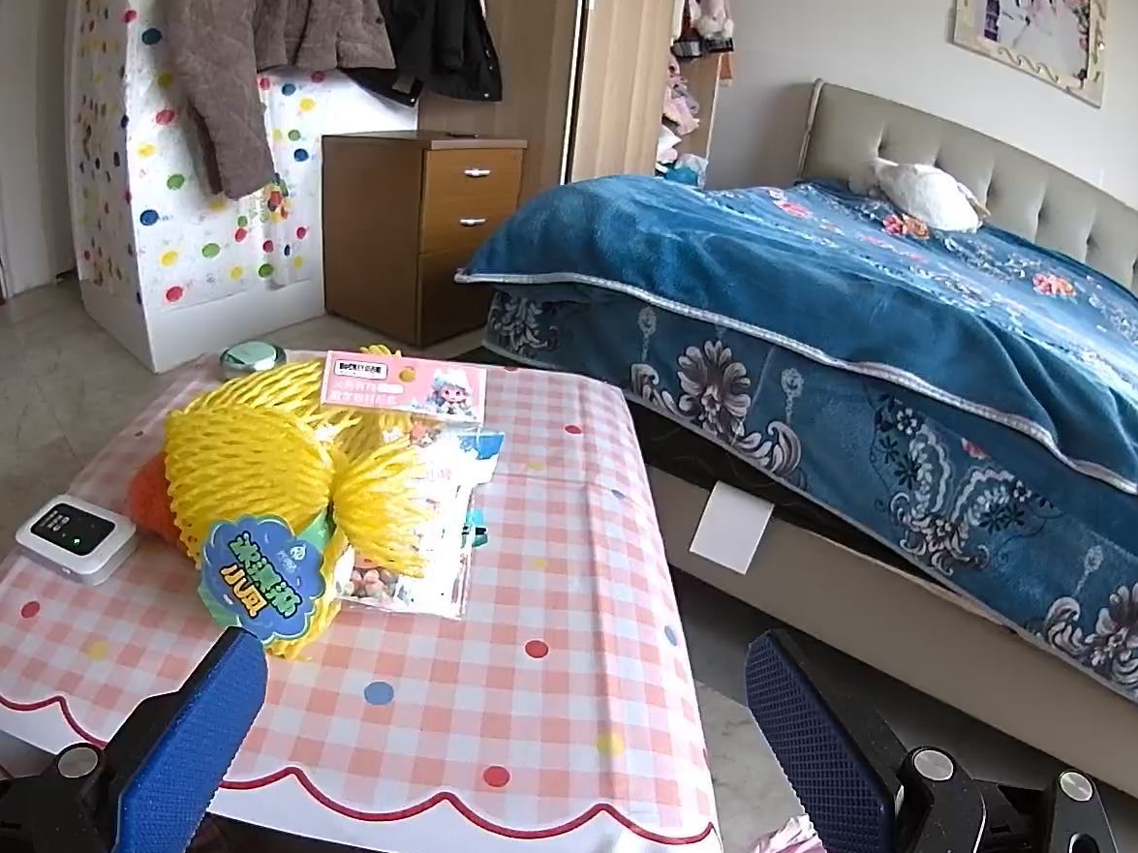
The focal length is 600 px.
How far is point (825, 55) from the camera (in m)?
1.783
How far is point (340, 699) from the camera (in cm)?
27.5
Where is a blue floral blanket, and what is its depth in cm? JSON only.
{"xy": [978, 399], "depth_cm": 44.6}
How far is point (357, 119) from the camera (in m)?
1.584
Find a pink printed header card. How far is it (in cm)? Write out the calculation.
Pixel: (376, 381)
Edge pixels: (324, 376), (485, 396)
Size in the image = √((485 − 324)² + (396 − 376)²) = 162 px
Real size ≈ 9.2 cm
Distance from the camera = focal length × real size / size in the image = 600 × 9.2 / 162 = 34.1 cm
